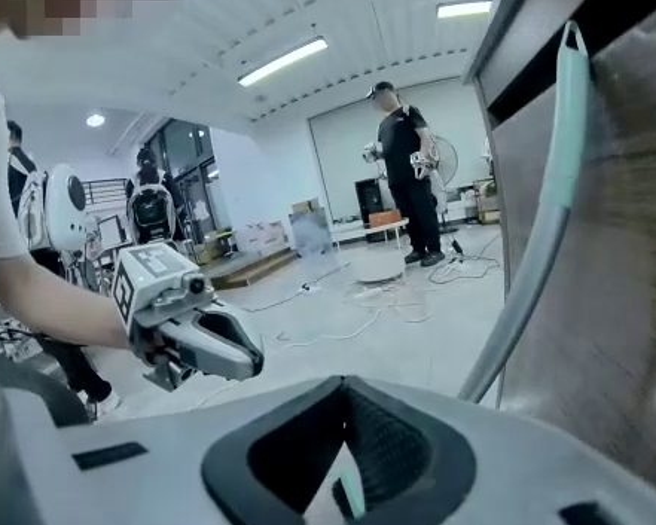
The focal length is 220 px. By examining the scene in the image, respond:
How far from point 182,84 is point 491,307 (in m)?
4.260

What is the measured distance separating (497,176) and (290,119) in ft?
15.970

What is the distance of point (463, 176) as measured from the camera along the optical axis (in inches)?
136.34

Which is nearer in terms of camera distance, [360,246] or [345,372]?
[345,372]

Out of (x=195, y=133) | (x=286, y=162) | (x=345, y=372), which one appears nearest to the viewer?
(x=345, y=372)

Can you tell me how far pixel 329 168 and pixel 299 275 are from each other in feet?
8.537

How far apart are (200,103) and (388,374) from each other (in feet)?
14.603

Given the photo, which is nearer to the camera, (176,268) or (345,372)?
(176,268)

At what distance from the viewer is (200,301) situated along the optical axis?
0.242 metres

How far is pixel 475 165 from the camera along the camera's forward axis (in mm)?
3320

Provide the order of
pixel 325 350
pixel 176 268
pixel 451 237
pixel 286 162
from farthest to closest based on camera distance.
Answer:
1. pixel 286 162
2. pixel 451 237
3. pixel 325 350
4. pixel 176 268

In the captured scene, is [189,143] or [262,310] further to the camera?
[189,143]

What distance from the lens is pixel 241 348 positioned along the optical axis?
20.1cm

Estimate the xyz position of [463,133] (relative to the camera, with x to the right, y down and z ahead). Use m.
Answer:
(2.359, -2.309, 3.239)

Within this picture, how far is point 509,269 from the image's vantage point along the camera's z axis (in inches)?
9.91

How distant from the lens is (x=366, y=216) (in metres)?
3.797

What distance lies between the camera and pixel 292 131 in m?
4.186

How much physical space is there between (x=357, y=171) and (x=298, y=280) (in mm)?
2701

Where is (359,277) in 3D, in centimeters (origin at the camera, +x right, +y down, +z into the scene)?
(25.2, 12.0, 178.6)

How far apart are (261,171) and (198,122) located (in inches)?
67.79

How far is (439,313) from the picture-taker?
1083 mm

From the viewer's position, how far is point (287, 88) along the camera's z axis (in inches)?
133.78

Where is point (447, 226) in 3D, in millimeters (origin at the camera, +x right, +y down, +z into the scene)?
(2040, -622, 3522)
